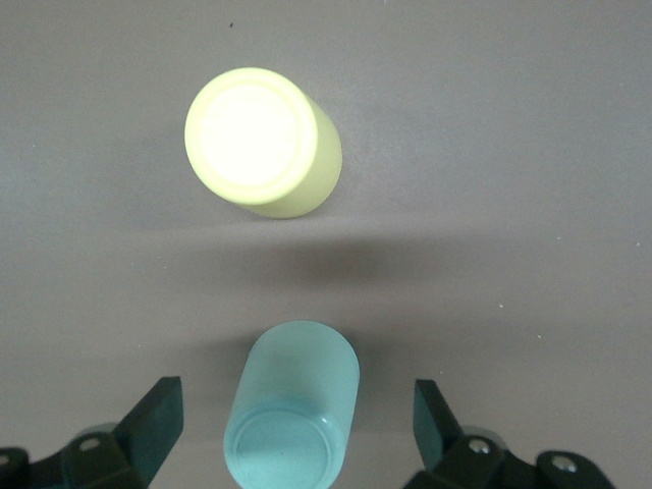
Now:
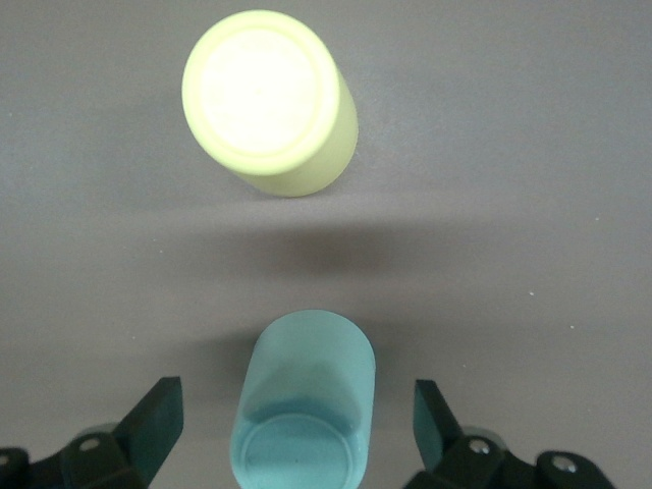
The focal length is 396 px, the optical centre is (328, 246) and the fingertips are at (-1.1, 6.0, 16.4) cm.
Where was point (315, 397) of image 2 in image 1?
[299, 398]
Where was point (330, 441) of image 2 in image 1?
[312, 437]
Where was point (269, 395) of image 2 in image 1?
[258, 396]
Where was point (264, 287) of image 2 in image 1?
[258, 299]
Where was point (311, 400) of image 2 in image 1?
[295, 400]
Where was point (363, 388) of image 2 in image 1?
[344, 390]
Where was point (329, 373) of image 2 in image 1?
[313, 377]
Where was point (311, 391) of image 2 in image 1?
[295, 392]
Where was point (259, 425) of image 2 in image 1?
[249, 421]
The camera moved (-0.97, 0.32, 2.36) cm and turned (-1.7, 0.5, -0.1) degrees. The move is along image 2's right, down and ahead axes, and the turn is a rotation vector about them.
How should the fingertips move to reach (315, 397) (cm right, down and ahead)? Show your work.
In image 1: (299, 398)
Lens distortion: small
Without the rotation = (299, 398) rotated by (1.7, -0.5, 0.1) degrees = (296, 385)
Disparity in x = 296 - 315 = -19 px
Pixels from centre = 296 - 328 = -32 px
Depth = (focal length * move right - pixels from centre * move ahead) / disparity = (396 * (-0.97) - (-32) * 2.36) / (-19) = (-384.12 - (-75.52)) / (-19) = -308.6 / (-19) = 16.2 cm
Right of the camera = (x - centre x) * depth / focal length = (315 - 328) * 16.2 / 396 = -0.5 cm
Down from the camera = (y - centre y) * depth / focal length = (397 - 246) * 16.2 / 396 = 6.2 cm
Offset = (right, down, depth) - fingertips = (-0.5, 6.2, 16.2) - (-1.1, 6.0, 16.4) = (0.6, 0.2, -0.2) cm
If I closed now, would that point be between the fingertips? yes
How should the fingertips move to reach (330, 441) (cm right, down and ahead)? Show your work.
In image 1: (312, 437)
Lens distortion: small
Without the rotation = (312, 437) rotated by (1.7, -0.5, 0.1) degrees = (308, 423)
Disparity in x = 308 - 330 = -22 px
Pixels from centre = 308 - 328 = -20 px
Depth = (focal length * move right - pixels from centre * move ahead) / disparity = (396 * (-0.97) - (-20) * 2.36) / (-22) = (-384.12 - (-47.2)) / (-22) = -336.92 / (-22) = 15.3 cm
Right of the camera = (x - centre x) * depth / focal length = (330 - 328) * 15.3 / 396 = 0.1 cm
Down from the camera = (y - centre y) * depth / focal length = (441 - 246) * 15.3 / 396 = 7.5 cm
Offset = (right, down, depth) - fingertips = (0.1, 7.5, 15.3) - (-1.1, 6.0, 16.4) = (1.2, 1.5, -1.1) cm
If I closed now, would that point be between the fingertips? maybe
